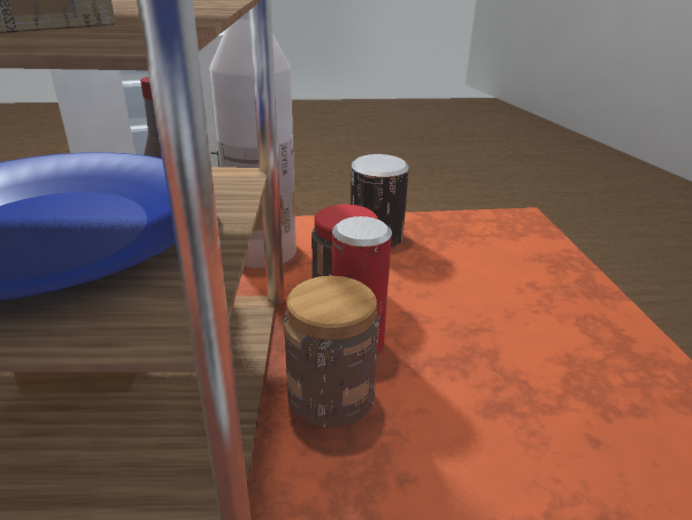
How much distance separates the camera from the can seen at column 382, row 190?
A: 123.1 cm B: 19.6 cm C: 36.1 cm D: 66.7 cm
D
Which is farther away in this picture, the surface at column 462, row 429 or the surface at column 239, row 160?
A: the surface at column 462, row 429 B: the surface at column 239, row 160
B
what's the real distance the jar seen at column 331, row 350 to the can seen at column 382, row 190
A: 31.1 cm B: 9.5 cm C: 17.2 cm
A
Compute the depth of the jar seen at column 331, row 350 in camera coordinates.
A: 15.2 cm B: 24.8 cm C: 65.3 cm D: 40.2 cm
D
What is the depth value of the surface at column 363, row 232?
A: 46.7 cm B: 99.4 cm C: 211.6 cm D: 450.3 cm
A
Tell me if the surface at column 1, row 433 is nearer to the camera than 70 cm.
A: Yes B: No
A
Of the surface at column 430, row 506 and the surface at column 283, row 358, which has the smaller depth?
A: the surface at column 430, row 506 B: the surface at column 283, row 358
A
